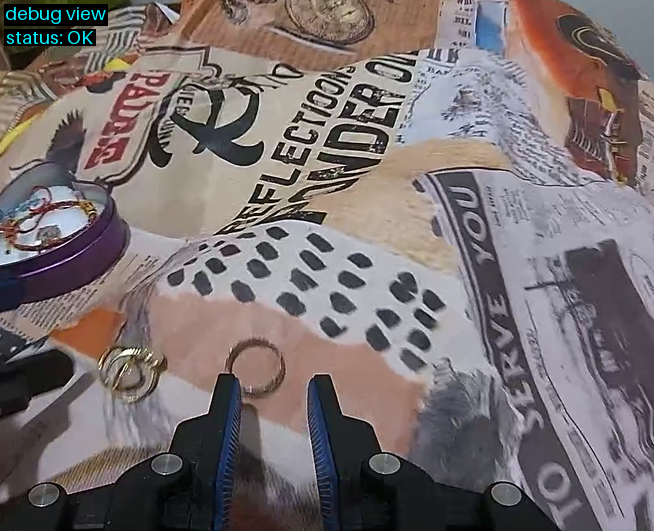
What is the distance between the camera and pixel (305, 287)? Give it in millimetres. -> 164
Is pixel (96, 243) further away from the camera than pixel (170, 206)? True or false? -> false
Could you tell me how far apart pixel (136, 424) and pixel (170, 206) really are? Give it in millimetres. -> 154
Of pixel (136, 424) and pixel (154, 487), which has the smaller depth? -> pixel (154, 487)
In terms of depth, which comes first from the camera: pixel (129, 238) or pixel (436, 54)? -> pixel (129, 238)
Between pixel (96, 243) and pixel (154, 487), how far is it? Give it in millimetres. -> 177
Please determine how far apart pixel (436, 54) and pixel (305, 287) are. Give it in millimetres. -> 317
